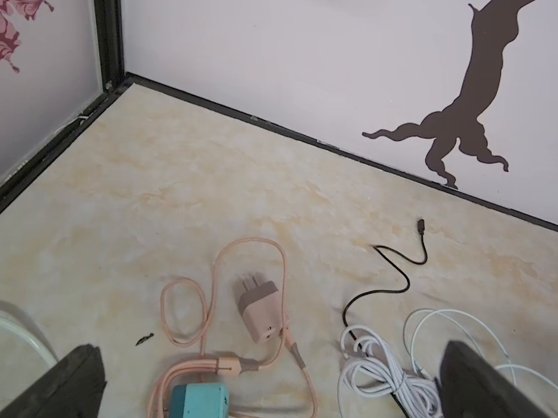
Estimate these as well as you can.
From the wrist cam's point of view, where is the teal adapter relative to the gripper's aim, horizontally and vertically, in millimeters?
Left 54 millimetres; down 209 millimetres
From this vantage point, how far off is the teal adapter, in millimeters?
293 millimetres
